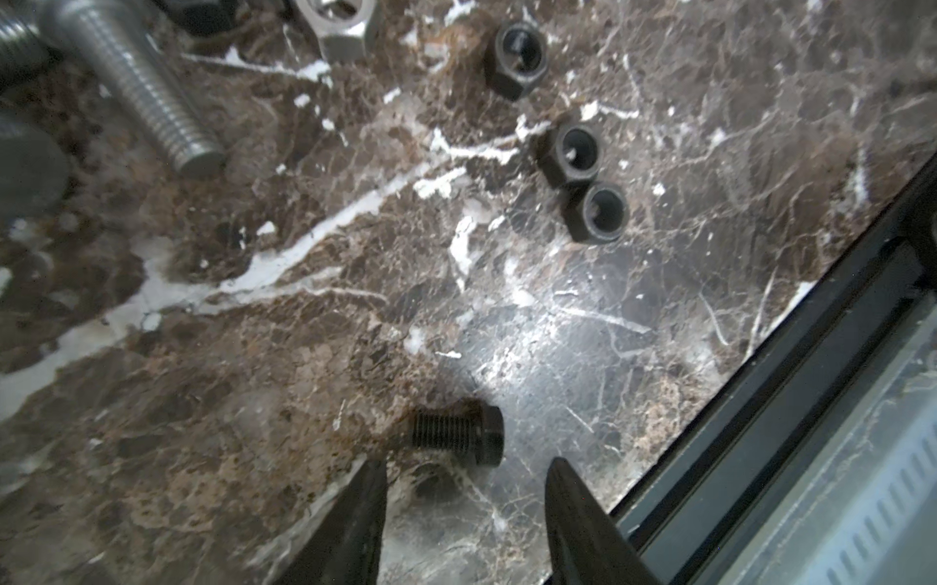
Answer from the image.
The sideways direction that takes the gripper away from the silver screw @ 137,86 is right.
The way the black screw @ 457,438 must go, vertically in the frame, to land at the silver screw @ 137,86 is up.
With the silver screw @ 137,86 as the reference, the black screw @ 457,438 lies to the right in the picture.
